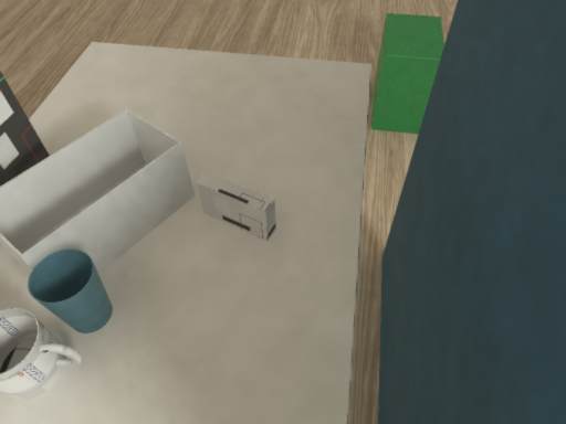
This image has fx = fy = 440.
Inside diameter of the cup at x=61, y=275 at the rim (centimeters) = 7.0
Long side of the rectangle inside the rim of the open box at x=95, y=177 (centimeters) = 24.3
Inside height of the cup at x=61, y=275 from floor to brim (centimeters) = 9.3
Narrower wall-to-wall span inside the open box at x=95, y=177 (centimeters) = 11.8
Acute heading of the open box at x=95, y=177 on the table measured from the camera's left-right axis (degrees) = 51
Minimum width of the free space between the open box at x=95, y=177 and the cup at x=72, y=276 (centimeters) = 0.7
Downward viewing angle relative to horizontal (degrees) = 51
